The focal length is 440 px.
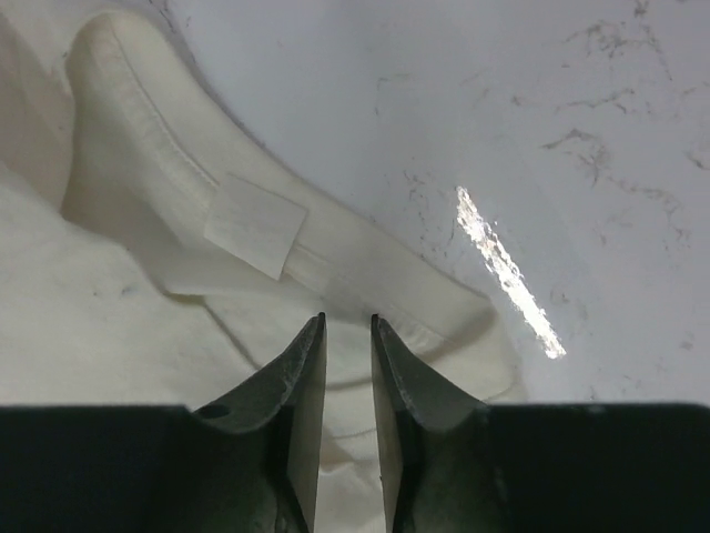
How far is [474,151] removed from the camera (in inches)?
5.40

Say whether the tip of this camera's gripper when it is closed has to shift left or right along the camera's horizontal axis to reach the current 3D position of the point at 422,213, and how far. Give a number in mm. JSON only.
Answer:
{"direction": "right", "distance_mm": 25}

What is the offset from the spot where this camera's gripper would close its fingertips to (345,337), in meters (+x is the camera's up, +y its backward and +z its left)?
(-0.004, -0.009, 0.001)

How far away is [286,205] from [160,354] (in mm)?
78

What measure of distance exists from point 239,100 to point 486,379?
129mm

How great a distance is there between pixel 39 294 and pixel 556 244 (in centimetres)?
19.2

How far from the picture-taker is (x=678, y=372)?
5.96 inches

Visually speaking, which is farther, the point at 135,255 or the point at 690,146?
the point at 135,255

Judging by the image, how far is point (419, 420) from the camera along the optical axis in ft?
0.220

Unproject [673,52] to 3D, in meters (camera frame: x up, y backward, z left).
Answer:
(0.061, -0.123, -0.092)

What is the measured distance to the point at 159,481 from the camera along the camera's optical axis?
0.039 m

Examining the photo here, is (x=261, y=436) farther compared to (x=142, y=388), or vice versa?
(x=142, y=388)

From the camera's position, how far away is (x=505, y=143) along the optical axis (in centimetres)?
13.6

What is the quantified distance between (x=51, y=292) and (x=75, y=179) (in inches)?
1.85

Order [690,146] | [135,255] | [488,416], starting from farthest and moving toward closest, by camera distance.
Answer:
1. [135,255]
2. [690,146]
3. [488,416]

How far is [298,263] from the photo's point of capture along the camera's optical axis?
0.496ft

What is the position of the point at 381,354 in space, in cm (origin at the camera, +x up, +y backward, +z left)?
(-2.4, -11.9, -0.8)

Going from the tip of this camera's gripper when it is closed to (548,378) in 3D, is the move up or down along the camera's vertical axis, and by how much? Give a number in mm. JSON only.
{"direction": "down", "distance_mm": 20}

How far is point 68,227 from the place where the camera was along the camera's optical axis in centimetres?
15.9

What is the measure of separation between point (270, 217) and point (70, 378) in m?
0.110

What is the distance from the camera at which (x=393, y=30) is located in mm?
129

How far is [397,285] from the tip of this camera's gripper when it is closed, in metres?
0.023

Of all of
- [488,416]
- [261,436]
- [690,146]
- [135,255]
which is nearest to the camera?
[488,416]

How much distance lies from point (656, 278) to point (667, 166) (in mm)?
36

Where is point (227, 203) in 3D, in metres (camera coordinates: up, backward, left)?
(0.022, -0.147, 0.042)

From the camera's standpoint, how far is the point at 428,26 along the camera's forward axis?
0.420ft
